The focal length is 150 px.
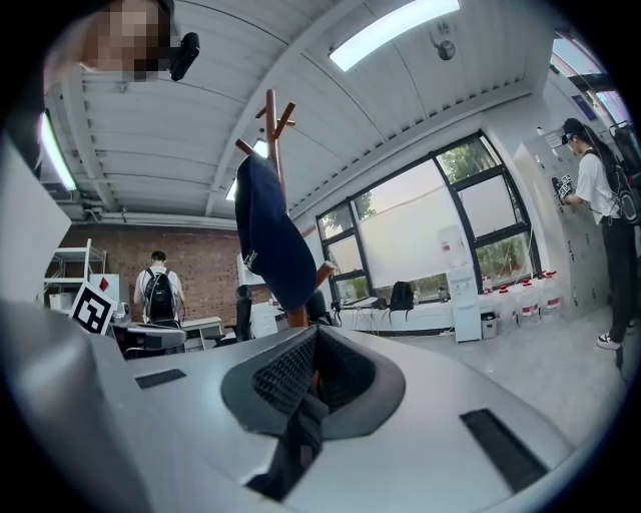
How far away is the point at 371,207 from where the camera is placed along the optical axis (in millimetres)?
2571

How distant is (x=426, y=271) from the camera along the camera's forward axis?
192.9 cm

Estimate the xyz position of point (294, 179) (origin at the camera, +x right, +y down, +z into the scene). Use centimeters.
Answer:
(-44.9, -130.5, 246.9)

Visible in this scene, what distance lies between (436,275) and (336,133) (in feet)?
7.781

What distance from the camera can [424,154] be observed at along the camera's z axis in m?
1.821

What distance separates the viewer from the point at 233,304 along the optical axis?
258.9cm

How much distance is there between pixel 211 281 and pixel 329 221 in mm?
2636

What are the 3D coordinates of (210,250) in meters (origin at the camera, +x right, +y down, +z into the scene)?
(-2.129, -0.066, 2.560)

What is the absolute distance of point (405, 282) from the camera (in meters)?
2.124

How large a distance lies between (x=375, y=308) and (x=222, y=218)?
320.7 centimetres

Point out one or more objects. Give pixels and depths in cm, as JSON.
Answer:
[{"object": "cap", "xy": [270, 241], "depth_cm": 19.3}]

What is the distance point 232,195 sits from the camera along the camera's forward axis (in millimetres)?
1931

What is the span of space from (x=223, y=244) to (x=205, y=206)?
827mm

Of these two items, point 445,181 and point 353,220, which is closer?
point 445,181

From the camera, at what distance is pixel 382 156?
1.977 m

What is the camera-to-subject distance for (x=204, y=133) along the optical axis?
3.912ft

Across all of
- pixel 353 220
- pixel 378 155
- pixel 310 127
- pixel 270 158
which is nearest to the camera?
pixel 270 158

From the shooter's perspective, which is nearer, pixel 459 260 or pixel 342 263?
pixel 459 260
